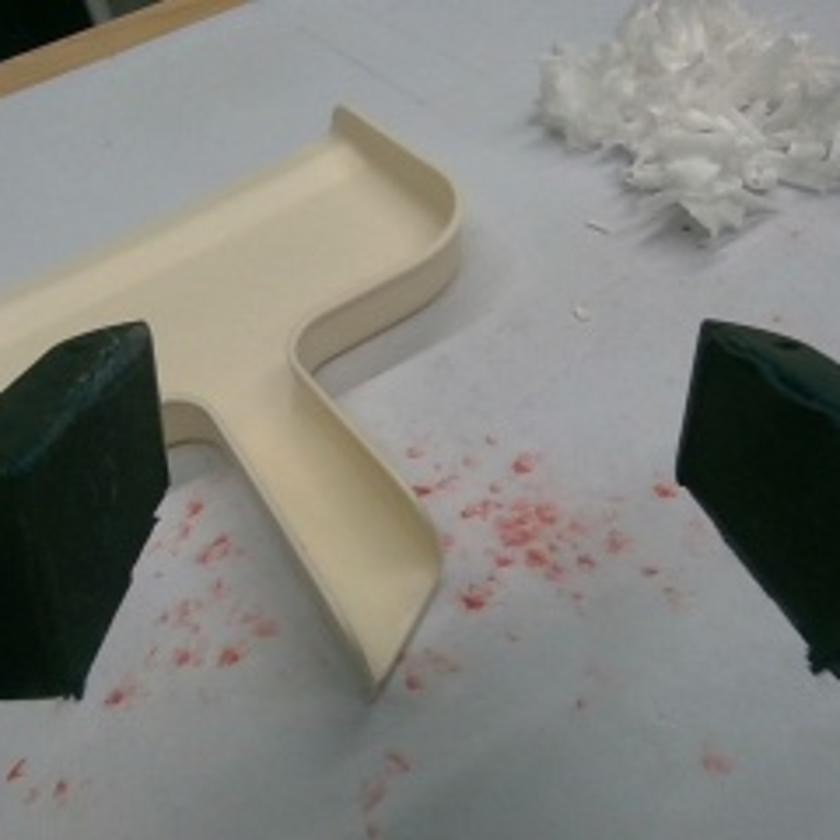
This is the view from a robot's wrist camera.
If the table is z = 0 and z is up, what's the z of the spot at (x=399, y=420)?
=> Around 0.0 cm.
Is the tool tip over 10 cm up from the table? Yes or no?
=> No.
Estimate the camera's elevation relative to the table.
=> Around 15.0 cm.
